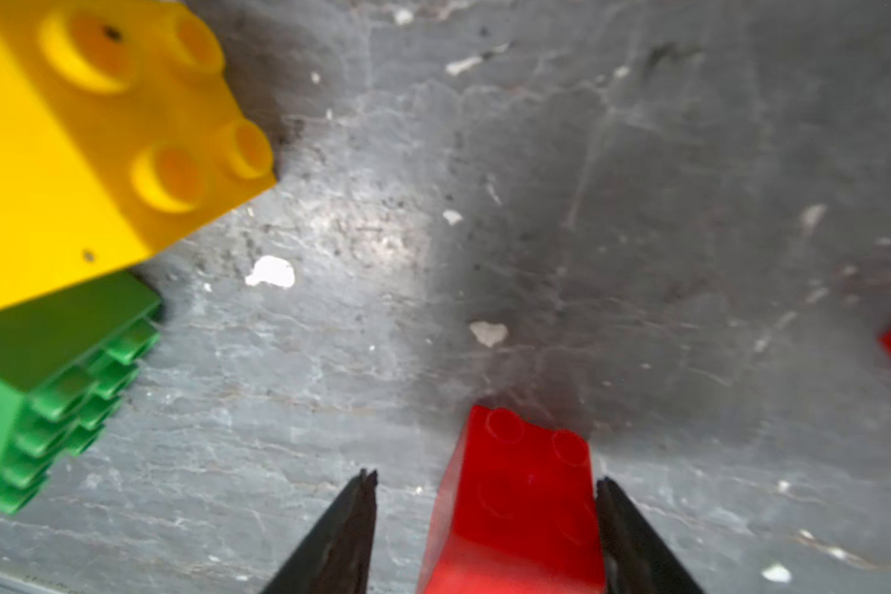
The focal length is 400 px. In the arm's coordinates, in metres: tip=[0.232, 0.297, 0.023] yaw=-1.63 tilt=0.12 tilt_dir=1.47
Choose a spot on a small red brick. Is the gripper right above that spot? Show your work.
Small red brick: at (512, 504)
Spot straight below the gripper: (491, 497)
Error right in the picture ≈ 0.006 m
Error up in the picture ≈ 0.007 m
Picture right, in the arm's axes = (cos(yaw), sin(yaw)) = (cos(-1.63), sin(-1.63)) = (-0.059, -0.998)
Picture up, in the arm's axes = (-sin(yaw), cos(yaw)) = (0.998, -0.059)
Move = error right · picture right + error up · picture up = 0.006 · (-0.059, -0.998) + 0.007 · (0.998, -0.059) = (0.007, -0.006) m
Goal = tip + move = (0.232, 0.297) + (0.007, -0.006) = (0.239, 0.291) m
Length of the move = √(0.007² + (-0.006)²) = 0.009 m
Lined up (within 0.02 m)? 0.009 < 0.02, so yes
